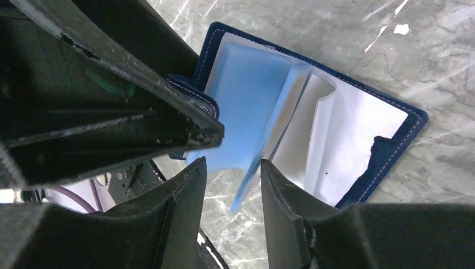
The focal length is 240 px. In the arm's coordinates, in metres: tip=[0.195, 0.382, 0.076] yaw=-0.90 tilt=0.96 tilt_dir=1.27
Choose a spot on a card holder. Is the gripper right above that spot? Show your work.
Card holder: at (306, 119)
Spot straight below the gripper: (245, 159)
Offset right in the image ≈ 0.019 m
Offset up in the image ≈ 0.026 m
Image right, in the arm's axes = (cos(yaw), sin(yaw)) = (cos(-0.90), sin(-0.90)) = (0.622, -0.783)
Image up, in the arm's axes = (-sin(yaw), cos(yaw)) = (0.783, 0.622)
Move = offset right × image right + offset up × image up = 0.019 × (0.622, -0.783) + 0.026 × (0.783, 0.622) = (0.032, 0.001) m
New position = tip + move = (0.195, 0.382) + (0.032, 0.001) = (0.227, 0.383) m
Distance to move = √(0.032² + 0.001²) = 0.032 m
Lined up (within 0.02 m)? 0.032 ≥ 0.02, so no
